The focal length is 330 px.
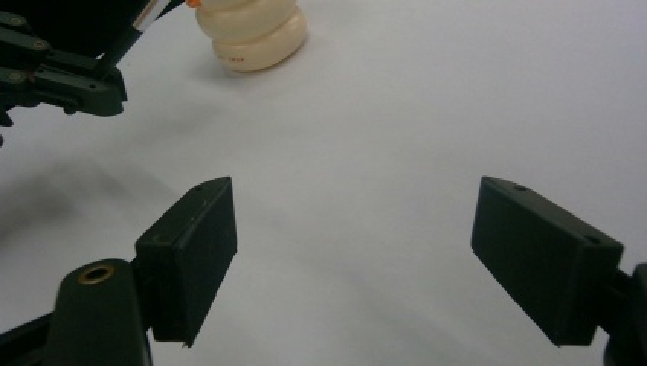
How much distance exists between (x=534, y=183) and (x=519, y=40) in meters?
0.14

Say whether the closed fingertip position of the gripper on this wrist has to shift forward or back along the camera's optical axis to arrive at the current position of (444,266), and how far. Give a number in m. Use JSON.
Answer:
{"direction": "forward", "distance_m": 0.056}

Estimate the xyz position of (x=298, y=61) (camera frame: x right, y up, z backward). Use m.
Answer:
(-0.024, 0.120, -0.329)

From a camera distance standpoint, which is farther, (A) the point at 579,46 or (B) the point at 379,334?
(A) the point at 579,46

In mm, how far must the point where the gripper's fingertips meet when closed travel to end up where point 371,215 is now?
90

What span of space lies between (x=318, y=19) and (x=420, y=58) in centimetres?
15.2

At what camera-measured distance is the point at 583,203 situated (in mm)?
169

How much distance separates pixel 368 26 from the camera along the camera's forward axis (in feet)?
1.09

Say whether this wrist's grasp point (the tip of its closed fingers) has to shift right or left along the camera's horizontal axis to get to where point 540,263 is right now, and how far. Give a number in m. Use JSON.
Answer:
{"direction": "right", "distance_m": 0.041}

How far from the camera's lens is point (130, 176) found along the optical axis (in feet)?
0.93

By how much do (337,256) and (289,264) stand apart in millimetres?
29

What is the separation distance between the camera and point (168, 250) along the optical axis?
64mm

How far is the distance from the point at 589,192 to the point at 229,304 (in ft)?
0.67

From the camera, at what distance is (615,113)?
19.6 centimetres

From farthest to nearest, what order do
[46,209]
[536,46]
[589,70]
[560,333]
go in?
[46,209], [536,46], [589,70], [560,333]

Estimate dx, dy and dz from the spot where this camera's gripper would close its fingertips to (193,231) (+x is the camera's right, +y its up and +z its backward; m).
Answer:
(-0.037, -0.004, 0.042)

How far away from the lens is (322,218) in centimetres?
20.7

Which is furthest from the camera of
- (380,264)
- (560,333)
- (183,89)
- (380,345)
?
(183,89)

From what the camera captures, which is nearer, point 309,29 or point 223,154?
point 223,154

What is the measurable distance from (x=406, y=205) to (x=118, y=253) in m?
0.20

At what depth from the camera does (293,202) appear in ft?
0.73

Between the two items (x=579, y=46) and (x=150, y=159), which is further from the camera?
(x=150, y=159)

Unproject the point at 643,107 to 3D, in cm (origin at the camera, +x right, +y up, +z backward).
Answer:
(18.8, 4.4, -19.4)

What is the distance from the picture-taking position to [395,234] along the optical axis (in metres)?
0.19

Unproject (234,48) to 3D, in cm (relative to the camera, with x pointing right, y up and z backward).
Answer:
(-8.4, 12.8, -31.5)

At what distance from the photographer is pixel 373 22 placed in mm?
336

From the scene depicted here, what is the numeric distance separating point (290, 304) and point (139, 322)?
13.4cm
